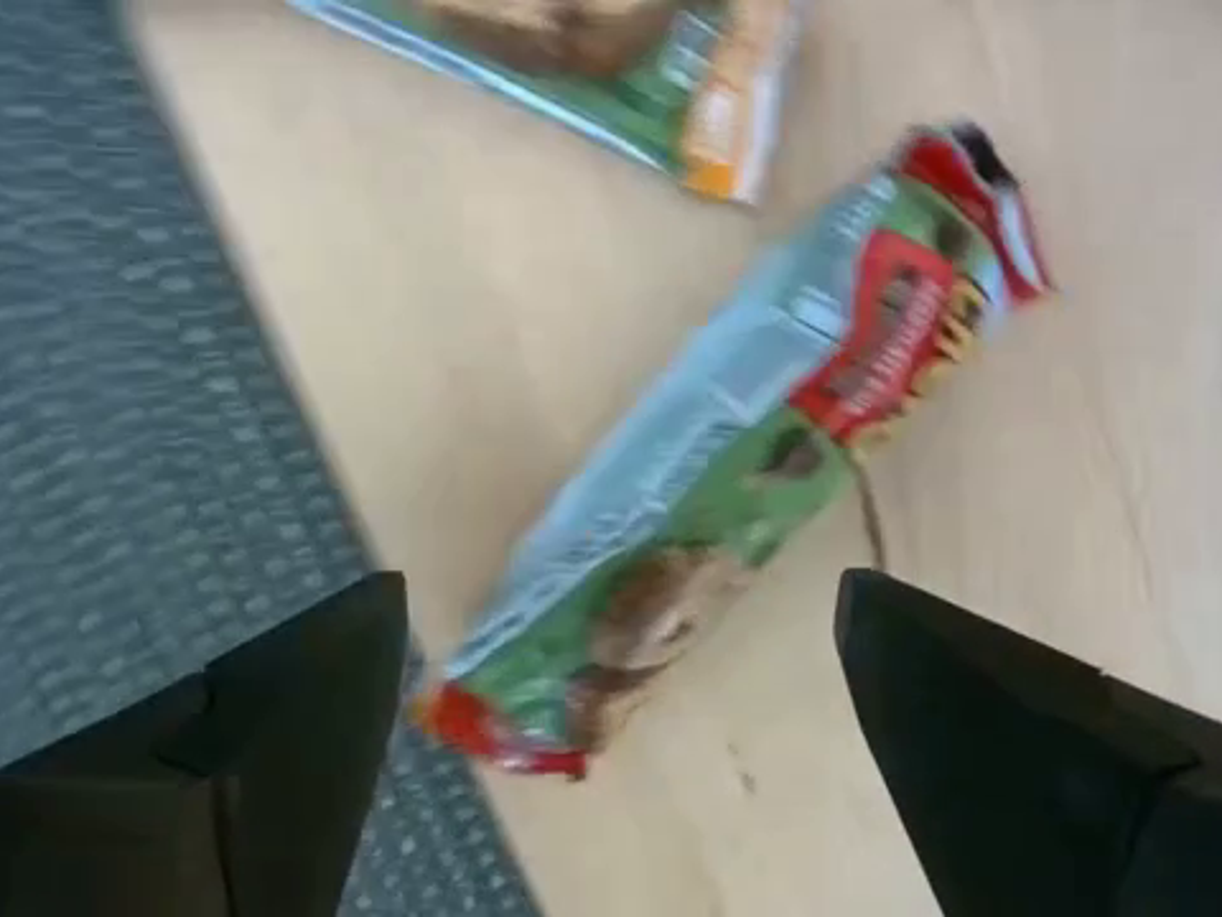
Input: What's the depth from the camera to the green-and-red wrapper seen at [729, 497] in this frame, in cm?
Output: 13.0 cm
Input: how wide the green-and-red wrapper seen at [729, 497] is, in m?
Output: 0.035 m
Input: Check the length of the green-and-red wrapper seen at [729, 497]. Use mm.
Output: 133 mm
